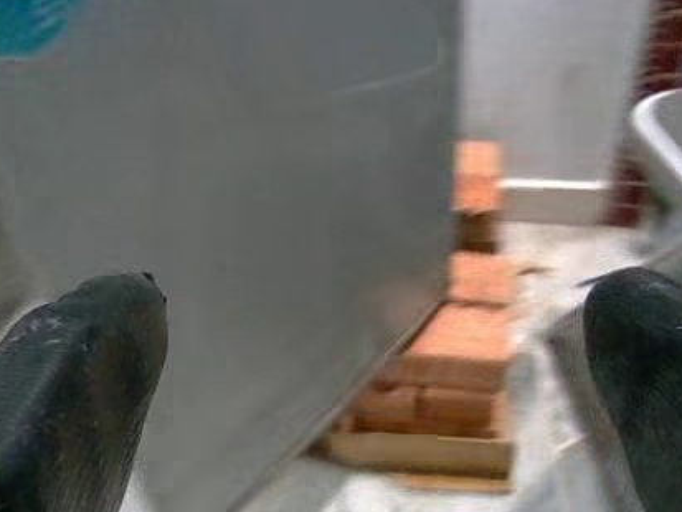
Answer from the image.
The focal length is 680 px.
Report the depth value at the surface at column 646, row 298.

around 88mm

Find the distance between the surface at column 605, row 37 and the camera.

around 1016mm

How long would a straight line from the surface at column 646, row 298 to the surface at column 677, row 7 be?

around 1048mm

